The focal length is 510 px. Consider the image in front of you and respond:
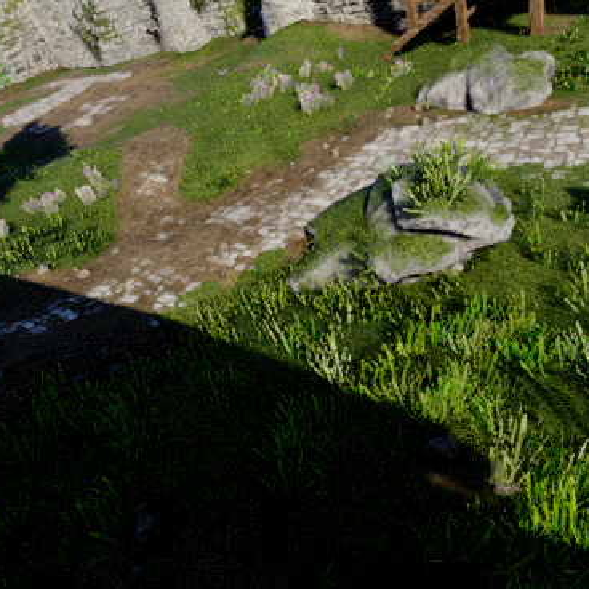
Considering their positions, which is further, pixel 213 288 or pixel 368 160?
pixel 368 160

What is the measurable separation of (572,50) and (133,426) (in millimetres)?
15357

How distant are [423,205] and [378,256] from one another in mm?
1155

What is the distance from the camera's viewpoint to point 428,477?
16.6 feet

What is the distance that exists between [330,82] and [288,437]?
52.4ft

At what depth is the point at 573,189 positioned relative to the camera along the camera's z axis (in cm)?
990

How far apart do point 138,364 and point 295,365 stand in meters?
3.07

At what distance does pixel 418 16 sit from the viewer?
19.8 metres

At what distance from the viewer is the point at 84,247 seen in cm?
1323

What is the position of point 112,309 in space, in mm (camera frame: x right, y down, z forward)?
(-3740, 288, 10291)

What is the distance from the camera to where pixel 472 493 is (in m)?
4.87

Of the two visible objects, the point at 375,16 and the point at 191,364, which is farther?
the point at 375,16

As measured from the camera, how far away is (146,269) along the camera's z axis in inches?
449

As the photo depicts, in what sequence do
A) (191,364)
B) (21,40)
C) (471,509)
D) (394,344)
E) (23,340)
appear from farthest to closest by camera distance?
1. (21,40)
2. (23,340)
3. (191,364)
4. (394,344)
5. (471,509)

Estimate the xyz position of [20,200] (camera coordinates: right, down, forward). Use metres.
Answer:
(-9.64, -3.29, 17.12)

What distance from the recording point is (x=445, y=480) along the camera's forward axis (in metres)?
5.01

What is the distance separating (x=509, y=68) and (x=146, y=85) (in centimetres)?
2042

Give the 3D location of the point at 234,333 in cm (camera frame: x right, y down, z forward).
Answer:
(-99, 61, 827)

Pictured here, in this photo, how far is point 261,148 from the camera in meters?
15.3

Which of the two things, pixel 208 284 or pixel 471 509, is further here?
pixel 208 284

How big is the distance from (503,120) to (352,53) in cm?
987

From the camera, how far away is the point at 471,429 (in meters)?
5.44

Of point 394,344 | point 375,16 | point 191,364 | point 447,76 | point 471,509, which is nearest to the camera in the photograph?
point 471,509
